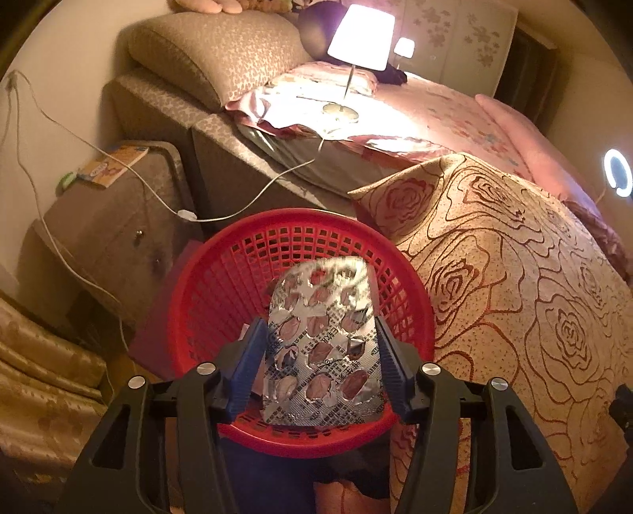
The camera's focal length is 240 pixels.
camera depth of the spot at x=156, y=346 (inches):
12
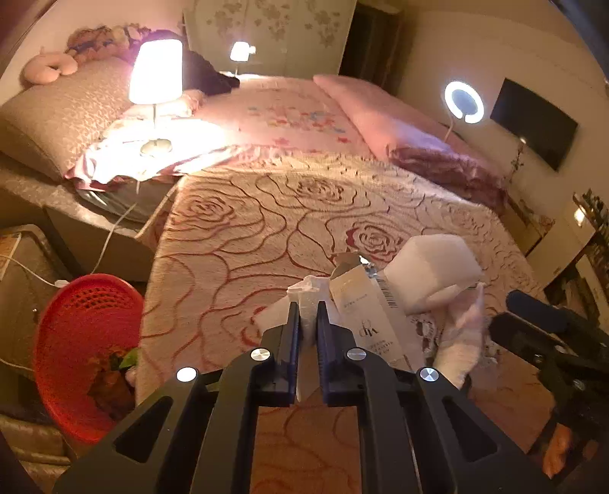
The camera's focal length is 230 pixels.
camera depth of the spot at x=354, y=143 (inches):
31
